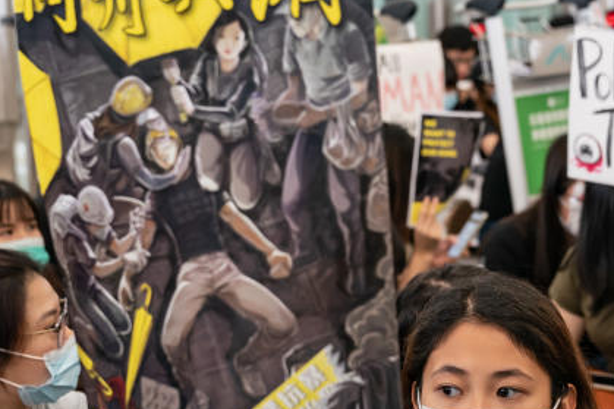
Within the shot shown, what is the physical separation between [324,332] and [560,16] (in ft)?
15.0

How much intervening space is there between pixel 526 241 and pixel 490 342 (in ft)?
5.97

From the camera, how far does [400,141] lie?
3690 millimetres

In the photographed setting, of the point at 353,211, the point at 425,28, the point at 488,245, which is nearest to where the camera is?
the point at 353,211

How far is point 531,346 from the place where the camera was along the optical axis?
1555 millimetres

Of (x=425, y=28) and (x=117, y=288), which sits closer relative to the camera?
(x=117, y=288)

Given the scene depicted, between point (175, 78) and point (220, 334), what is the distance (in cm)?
23

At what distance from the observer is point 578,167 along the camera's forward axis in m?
2.92

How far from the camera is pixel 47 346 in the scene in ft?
6.51

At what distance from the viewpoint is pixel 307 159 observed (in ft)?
3.85

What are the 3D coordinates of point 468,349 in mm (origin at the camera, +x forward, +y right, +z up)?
(1532, 185, -166)

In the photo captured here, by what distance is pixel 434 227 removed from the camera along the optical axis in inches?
119

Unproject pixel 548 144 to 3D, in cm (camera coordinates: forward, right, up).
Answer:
(400, 73, 18)

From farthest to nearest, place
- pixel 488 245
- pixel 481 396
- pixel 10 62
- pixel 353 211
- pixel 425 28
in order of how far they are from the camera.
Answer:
1. pixel 425 28
2. pixel 10 62
3. pixel 488 245
4. pixel 481 396
5. pixel 353 211

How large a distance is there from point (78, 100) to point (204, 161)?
131mm

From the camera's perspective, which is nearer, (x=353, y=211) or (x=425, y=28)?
(x=353, y=211)

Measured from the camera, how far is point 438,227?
3.03 m

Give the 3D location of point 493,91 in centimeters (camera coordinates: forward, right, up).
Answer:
(530, 74, 45)

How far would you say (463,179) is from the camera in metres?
3.46

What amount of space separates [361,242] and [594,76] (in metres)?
1.84

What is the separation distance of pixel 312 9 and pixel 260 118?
10cm

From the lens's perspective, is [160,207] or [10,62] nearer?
[160,207]

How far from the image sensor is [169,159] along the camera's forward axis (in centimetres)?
119
